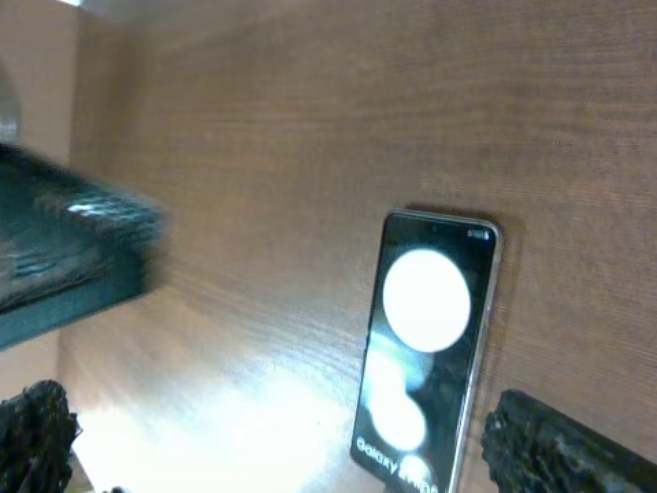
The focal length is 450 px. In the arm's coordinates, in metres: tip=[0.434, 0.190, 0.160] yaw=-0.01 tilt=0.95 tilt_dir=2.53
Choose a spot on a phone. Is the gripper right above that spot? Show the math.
Phone: pixel (440, 248)
Going straight down, the gripper lands at: (560, 333)
Gap right in the image ≈ -0.057 m
Gap up in the image ≈ 0.040 m
Image right, in the arm's axes = (cos(yaw), sin(yaw)) = (cos(-0.01), sin(-0.01)) = (1.000, -0.010)
Image up, in the arm's axes = (-sin(yaw), cos(yaw)) = (0.010, 1.000)
Move = gap right * image right + gap up * image up = -0.057 * (1.000, -0.010) + 0.040 * (0.010, 1.000) = (-0.057, 0.041) m
Target = tip + move = (0.434, 0.190) + (-0.057, 0.041) = (0.377, 0.231) m
Distance to move = sqrt((-0.057)^2 + 0.041^2) = 0.070 m
Lined up (within 0.02 m)? 0.070 >= 0.02, so no
